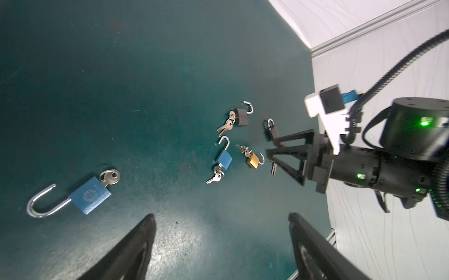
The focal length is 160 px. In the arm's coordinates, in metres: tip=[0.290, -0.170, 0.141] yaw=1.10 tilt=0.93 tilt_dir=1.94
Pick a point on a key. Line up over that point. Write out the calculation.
Key: pixel (110, 176)
Where the gripper would land: (145, 194)
Offset right in the picture ≈ -0.038 m
Offset up in the picture ≈ 0.022 m
Picture right, in the arm's axes = (cos(yaw), sin(yaw)) = (cos(1.10), sin(1.10)) = (0.454, 0.891)
Picture up, in the arm's axes = (-sin(yaw), cos(yaw)) = (-0.891, 0.454)
Move = offset right · picture right + offset up · picture up = -0.038 · (0.454, 0.891) + 0.022 · (-0.891, 0.454) = (-0.037, -0.024) m
New position = tip + move = (0.290, -0.170) + (-0.037, -0.024) = (0.253, -0.194) m
Length of the move = √((-0.037)² + (-0.024)²) = 0.044 m
Lined up before moving (within 0.02 m)? 0.044 ≥ 0.02, so no
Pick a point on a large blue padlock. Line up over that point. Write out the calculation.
Large blue padlock: pixel (89, 195)
Where the gripper would land: (145, 194)
Offset right in the picture ≈ -0.054 m
Offset up in the picture ≈ 0.006 m
Picture right, in the arm's axes = (cos(yaw), sin(yaw)) = (cos(1.10), sin(1.10)) = (0.454, 0.891)
Picture up, in the arm's axes = (-sin(yaw), cos(yaw)) = (-0.891, 0.454)
Move = offset right · picture right + offset up · picture up = -0.054 · (0.454, 0.891) + 0.006 · (-0.891, 0.454) = (-0.030, -0.045) m
New position = tip + move = (0.290, -0.170) + (-0.030, -0.045) = (0.260, -0.215) m
Length of the move = √((-0.030)² + (-0.045)²) = 0.054 m
Lined up before moving (within 0.02 m)? 0.054 ≥ 0.02, so no
